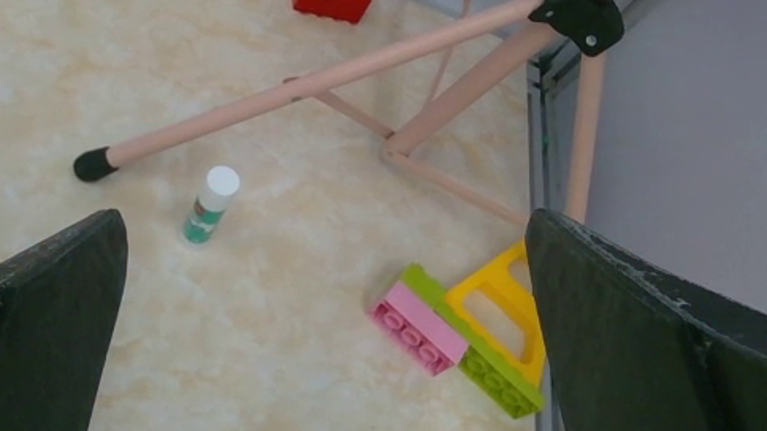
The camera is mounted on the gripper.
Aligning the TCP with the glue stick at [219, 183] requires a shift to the left.
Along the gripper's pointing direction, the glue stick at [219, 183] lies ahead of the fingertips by 152 millimetres.
